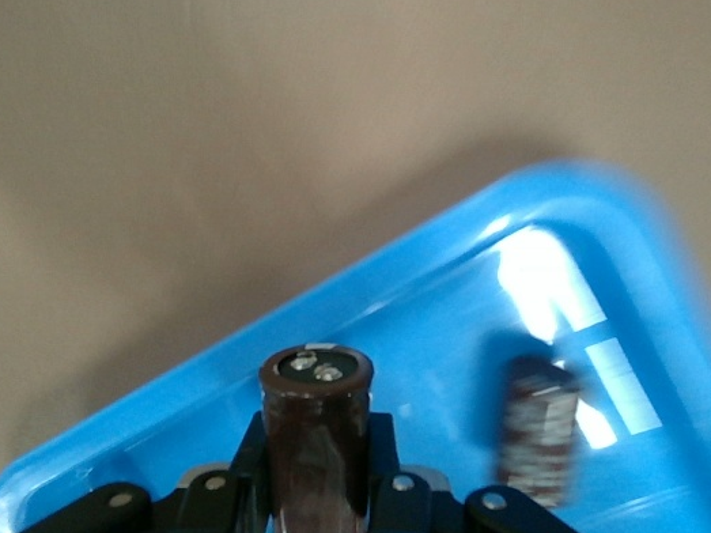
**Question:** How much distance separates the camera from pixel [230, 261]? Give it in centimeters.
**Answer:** Somewhere near 19.3 cm.

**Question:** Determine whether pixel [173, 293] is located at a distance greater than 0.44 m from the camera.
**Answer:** nope

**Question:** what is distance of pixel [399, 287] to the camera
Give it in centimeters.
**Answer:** Roughly 15.7 cm from the viewpoint.

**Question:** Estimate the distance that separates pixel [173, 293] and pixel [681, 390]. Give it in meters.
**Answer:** Just about 0.181 m.

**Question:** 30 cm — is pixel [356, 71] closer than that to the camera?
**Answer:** yep

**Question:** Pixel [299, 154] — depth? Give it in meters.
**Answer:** 0.181 m from the camera.

